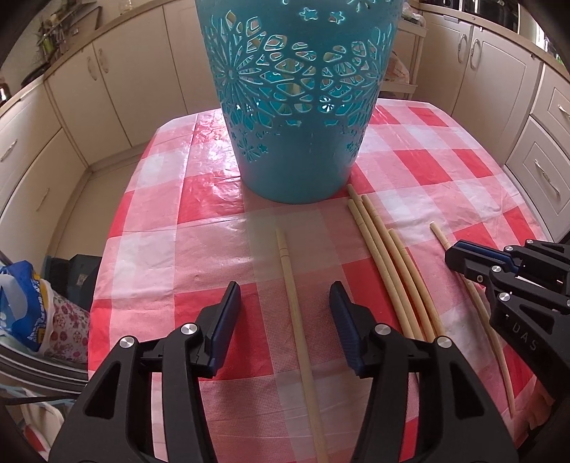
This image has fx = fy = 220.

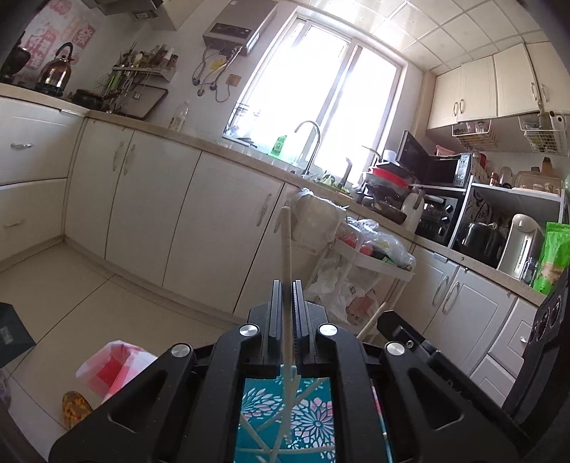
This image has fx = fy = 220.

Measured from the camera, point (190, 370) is 5.8 cm away.
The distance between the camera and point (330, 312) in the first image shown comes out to 12.0 cm.
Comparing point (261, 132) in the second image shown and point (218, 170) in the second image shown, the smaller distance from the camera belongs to point (218, 170) in the second image shown.
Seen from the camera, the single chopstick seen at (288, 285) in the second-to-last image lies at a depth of 13.0 cm.
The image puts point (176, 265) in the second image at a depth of 90.8 cm.
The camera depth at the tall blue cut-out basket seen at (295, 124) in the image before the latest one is 10.7 cm.
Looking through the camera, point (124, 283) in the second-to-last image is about 12.7 cm away.
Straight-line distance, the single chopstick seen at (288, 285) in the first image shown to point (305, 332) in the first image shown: 3.1 cm.
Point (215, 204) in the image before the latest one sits 16.8 cm from the camera.
